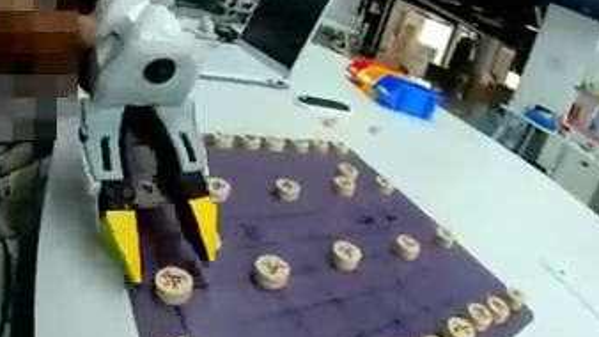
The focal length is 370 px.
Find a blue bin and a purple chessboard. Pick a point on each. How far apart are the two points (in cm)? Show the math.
Blue bin: at (406, 96), depth ≈ 97.1 cm
Purple chessboard: at (332, 321), depth ≈ 26.2 cm
Difference across the image ≈ 42.1 cm
Depth difference = 97.1 - 26.2 = 70.9 cm
Distance = sqrt(difference across the image^2 + depth difference^2) = sqrt(42.1^2 + 70.9^2) = 82.5 cm
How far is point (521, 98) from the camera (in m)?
4.60
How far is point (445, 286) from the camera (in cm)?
33.9
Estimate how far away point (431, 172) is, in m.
0.63
